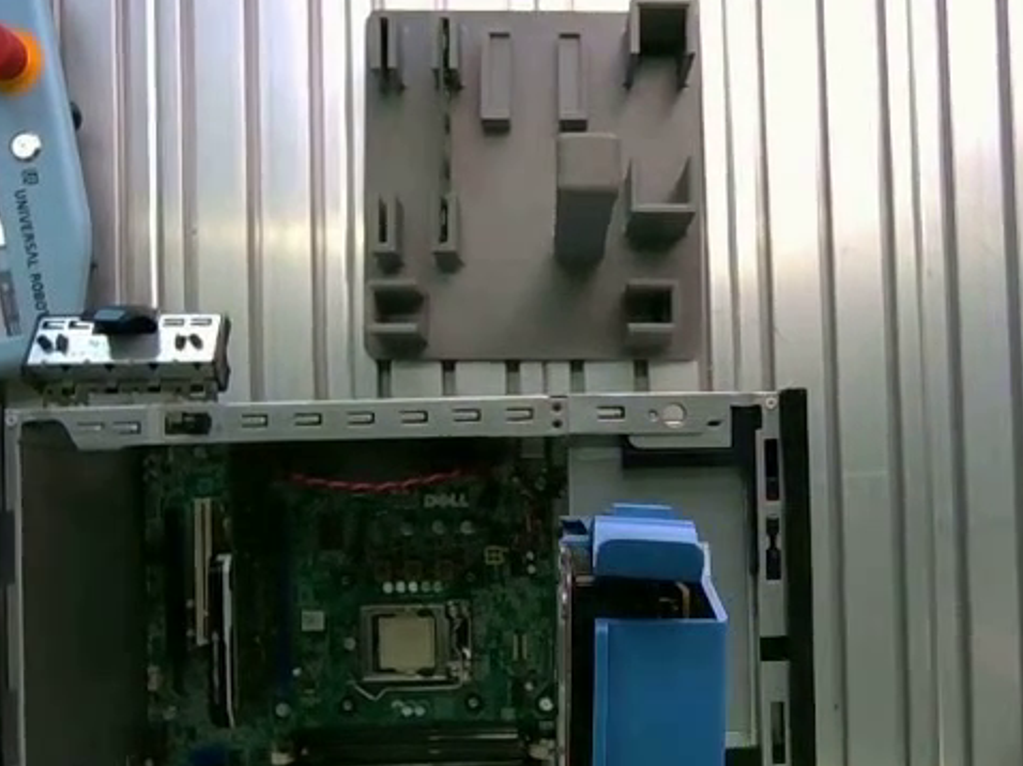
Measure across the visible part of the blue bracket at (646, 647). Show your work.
Actual span ≈ 2.0 cm
Endpoints: (593, 654), (727, 639)
Span in the image = √((727 − 593)² + (654 − 639)²) = 135 px
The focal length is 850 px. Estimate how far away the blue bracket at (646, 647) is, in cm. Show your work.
Distance from the camera = focal length × actual span ÷ span in the image = 850 × 2.0 ÷ 135 = 12.6 cm
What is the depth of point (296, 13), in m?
0.524
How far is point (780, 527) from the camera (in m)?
0.359
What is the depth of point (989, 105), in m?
0.537
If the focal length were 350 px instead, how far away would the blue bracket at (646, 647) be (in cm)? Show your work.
Distance from the camera = focal length × actual span ÷ span in the image = 350 × 2.0 ÷ 135 = 5.2 cm
